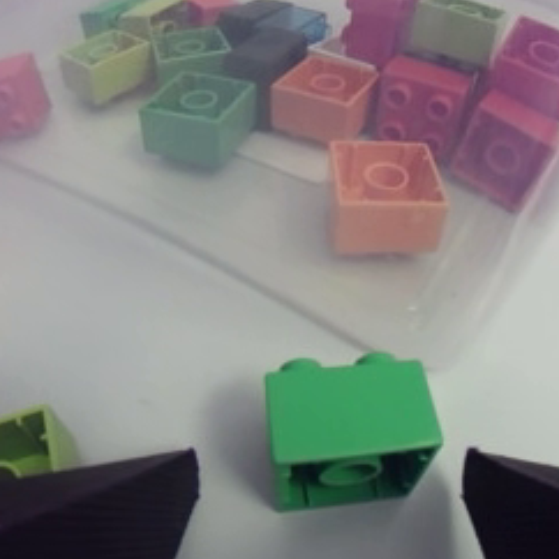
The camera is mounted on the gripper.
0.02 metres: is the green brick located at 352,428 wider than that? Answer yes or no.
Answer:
yes
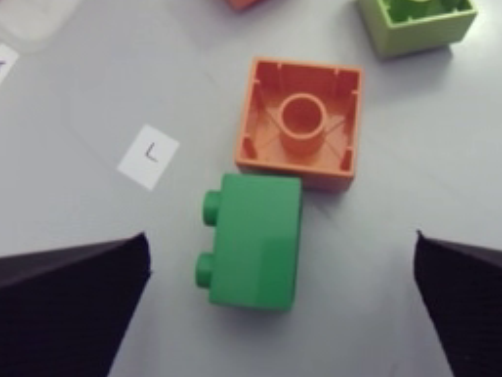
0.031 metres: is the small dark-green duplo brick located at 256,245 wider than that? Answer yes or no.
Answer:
no
